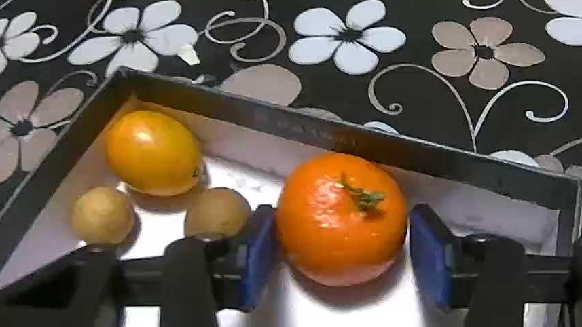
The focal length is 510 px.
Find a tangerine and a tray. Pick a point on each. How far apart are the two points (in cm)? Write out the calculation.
Tangerine: pixel (153, 151), depth ~ 17.6 cm
Tray: pixel (255, 142), depth ~ 18.6 cm
Offset in the image plane ~ 3.7 cm
Depth offset = 18.6 - 17.6 = 1.0 cm
Total distance = sqrt(offset in the image plane**2 + depth offset**2) = sqrt(3.7**2 + 1.0**2) = 3.8 cm
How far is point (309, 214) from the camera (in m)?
0.130
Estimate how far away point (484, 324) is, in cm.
6.4
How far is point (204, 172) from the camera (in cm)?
20.0
